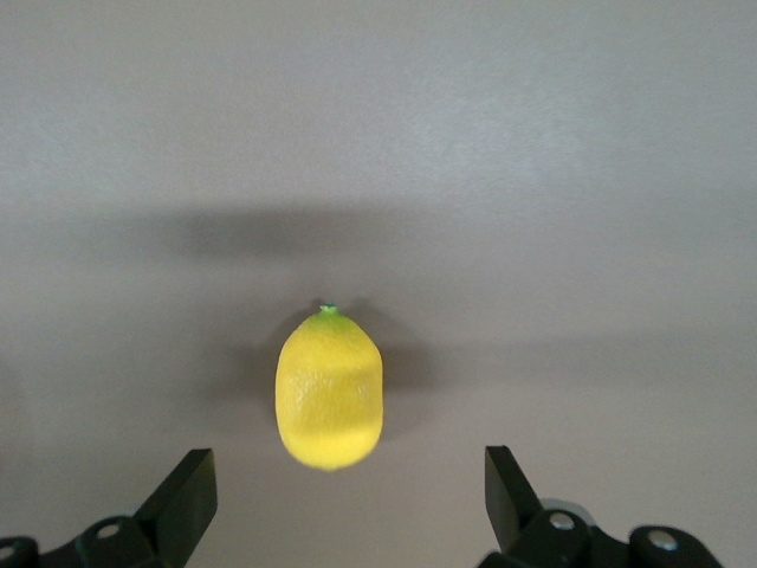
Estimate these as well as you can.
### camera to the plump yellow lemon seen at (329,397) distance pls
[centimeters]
22.4

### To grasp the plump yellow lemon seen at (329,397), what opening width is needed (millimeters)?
54

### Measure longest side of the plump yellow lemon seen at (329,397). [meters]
0.088

